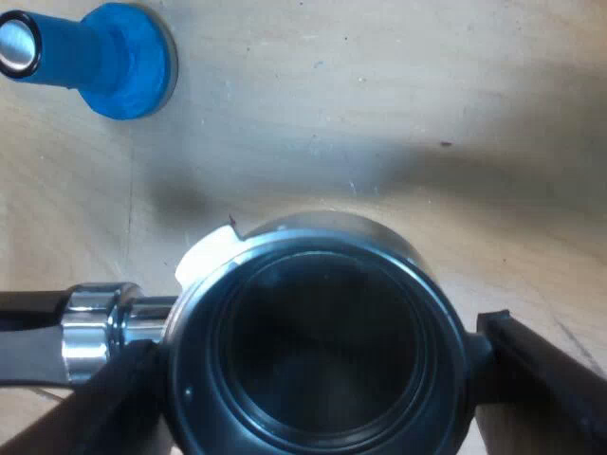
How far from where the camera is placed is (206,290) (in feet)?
0.343

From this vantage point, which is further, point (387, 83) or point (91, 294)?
point (387, 83)

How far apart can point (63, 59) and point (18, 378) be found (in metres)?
0.126

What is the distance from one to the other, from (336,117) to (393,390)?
14.9cm

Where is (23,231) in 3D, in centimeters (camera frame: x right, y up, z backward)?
(-15.4, 0.3, -31.1)

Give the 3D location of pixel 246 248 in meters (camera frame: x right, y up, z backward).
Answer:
(-0.012, -0.002, -0.104)

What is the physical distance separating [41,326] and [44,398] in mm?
213

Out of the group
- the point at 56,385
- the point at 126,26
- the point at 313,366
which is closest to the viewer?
the point at 313,366

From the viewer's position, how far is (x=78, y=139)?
0.289 m

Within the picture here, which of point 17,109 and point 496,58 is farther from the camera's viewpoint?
point 17,109

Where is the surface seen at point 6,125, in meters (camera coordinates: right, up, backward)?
(-0.158, 0.058, -0.301)

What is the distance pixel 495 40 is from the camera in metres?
0.219

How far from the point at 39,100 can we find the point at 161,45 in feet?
0.270

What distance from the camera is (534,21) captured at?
0.214m

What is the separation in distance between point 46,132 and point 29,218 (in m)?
0.048

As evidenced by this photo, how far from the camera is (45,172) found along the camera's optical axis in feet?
0.981

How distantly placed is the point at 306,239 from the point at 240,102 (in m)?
0.168

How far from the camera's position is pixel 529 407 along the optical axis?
0.092 meters

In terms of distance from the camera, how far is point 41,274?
312mm

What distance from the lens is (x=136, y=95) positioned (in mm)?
256

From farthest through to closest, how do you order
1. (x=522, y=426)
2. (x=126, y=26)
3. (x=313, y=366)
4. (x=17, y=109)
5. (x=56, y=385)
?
(x=17, y=109)
(x=126, y=26)
(x=56, y=385)
(x=313, y=366)
(x=522, y=426)

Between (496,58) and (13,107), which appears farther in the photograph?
(13,107)

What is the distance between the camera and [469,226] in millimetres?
235
